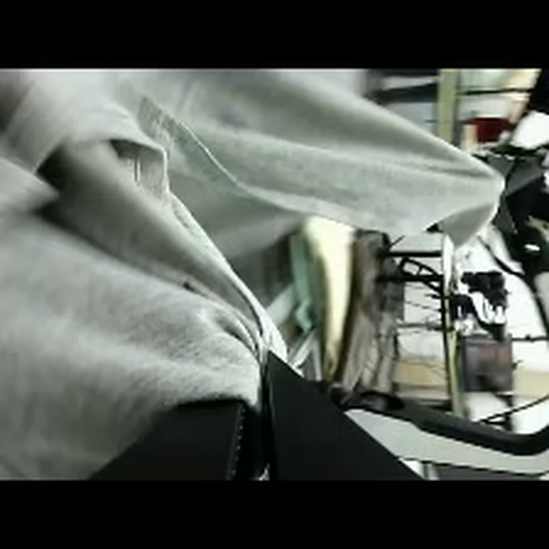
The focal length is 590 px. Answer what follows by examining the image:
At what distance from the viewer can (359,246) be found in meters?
0.935

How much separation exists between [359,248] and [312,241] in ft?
0.336

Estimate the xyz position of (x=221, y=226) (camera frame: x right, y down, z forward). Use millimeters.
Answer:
(-39, -66, 673)

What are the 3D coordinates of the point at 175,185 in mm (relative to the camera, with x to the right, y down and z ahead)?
(-79, -98, 580)

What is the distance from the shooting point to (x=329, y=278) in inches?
35.37

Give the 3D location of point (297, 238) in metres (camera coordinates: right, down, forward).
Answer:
(0.062, -0.067, 0.874)

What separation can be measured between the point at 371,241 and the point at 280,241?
18.0cm

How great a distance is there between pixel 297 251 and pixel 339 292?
0.330 feet

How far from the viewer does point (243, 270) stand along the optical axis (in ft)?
2.396

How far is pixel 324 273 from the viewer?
2.946ft

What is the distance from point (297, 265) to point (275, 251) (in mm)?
77

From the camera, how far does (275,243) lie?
2.677 feet

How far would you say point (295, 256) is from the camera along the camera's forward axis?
873 mm

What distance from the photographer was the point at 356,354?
97.0 cm

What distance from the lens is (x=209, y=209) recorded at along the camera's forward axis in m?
0.642

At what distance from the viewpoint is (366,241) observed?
3.085 feet
